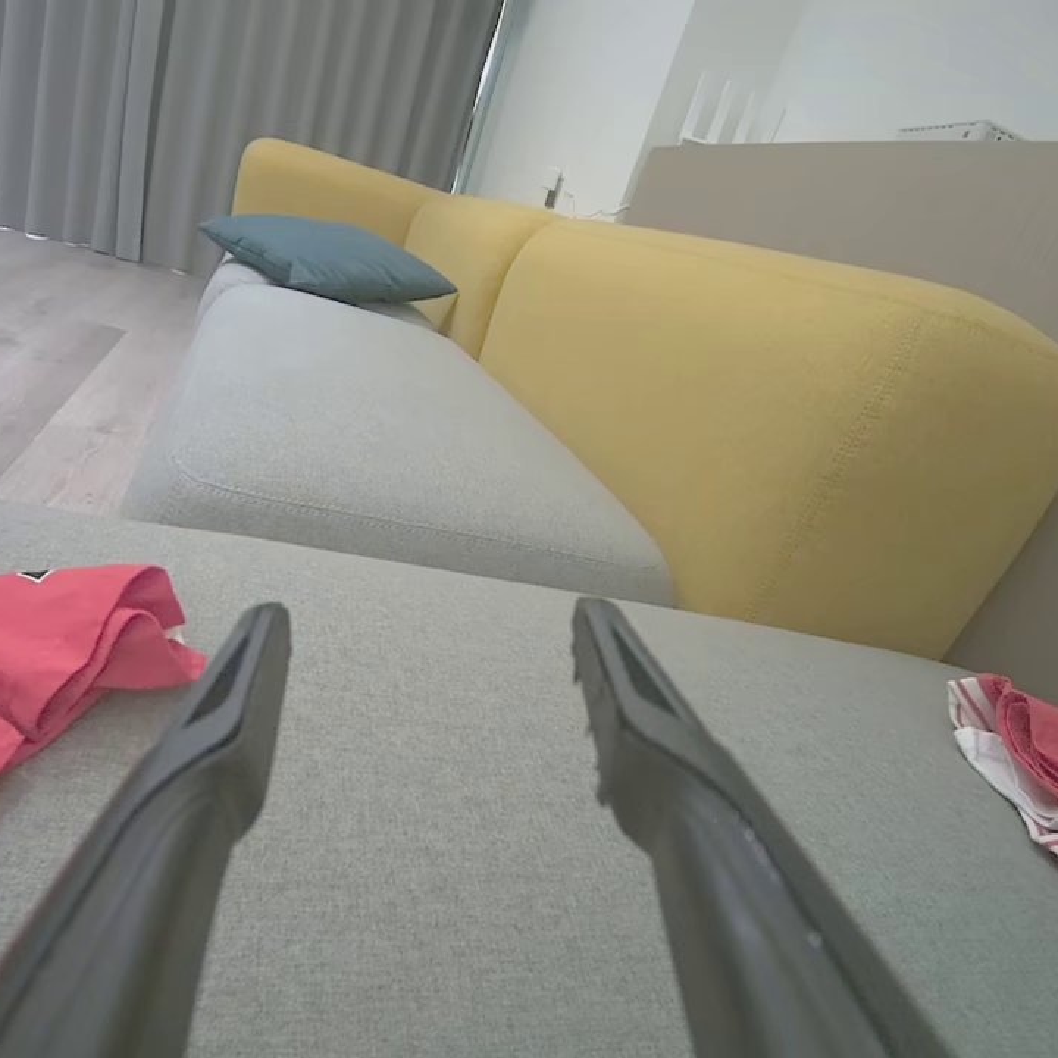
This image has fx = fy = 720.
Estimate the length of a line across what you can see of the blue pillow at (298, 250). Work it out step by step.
Actual size ≈ 65.6 cm
Opposite edges: (200, 226), (454, 290)
Apparent size = √((454 − 200)² + (290 − 226)²) = 262 px
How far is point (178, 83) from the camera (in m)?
3.134
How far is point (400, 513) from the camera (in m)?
0.671
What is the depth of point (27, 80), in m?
2.985
